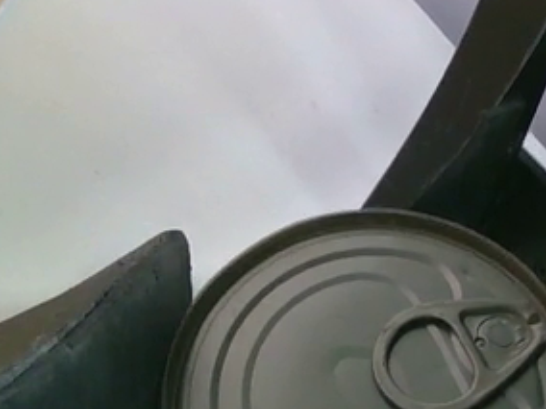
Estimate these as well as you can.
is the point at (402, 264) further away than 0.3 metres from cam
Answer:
nope
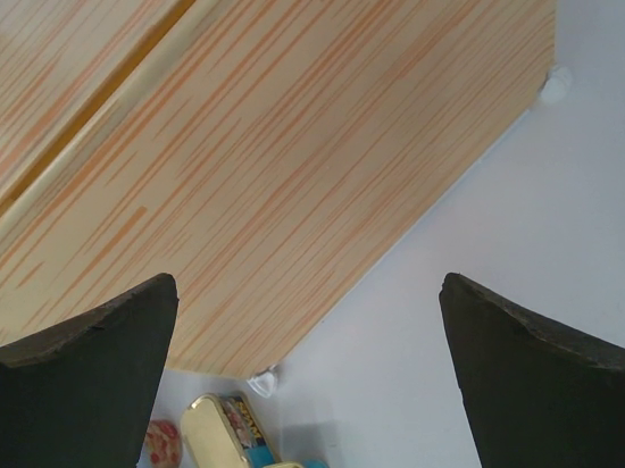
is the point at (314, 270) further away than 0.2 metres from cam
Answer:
yep
